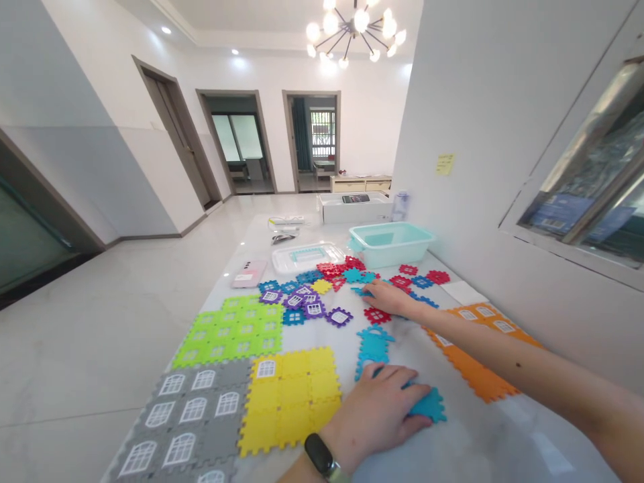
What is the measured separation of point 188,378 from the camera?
0.379m

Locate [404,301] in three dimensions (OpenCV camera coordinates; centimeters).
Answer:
(16.8, 15.7, 40.9)

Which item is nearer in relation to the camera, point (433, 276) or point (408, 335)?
point (408, 335)

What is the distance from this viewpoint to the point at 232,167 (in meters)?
5.851

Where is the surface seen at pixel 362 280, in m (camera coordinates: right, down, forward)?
(0.121, 0.147, 0.594)

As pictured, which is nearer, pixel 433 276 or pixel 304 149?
pixel 433 276

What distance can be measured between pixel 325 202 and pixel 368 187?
3.133m

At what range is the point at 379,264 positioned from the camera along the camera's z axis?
651 mm

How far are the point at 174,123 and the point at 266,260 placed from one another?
10.795 feet

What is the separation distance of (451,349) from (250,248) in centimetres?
70.3

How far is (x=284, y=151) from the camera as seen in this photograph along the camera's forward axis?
3.806 metres

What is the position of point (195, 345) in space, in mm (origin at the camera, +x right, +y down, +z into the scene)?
(-254, 278, 440)

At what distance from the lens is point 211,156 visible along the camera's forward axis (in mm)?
3462

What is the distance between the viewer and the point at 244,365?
15.39 inches

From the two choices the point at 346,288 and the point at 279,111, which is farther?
the point at 279,111

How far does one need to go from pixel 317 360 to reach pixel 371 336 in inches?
4.76

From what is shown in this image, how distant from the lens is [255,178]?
23.798 feet

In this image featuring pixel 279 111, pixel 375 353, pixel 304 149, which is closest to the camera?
pixel 375 353

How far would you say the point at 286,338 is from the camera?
0.439 meters

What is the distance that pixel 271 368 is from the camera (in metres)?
0.380

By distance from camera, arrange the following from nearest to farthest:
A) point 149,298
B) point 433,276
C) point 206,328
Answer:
point 206,328 → point 433,276 → point 149,298

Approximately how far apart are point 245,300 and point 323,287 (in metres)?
0.207

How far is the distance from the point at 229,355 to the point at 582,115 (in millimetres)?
805
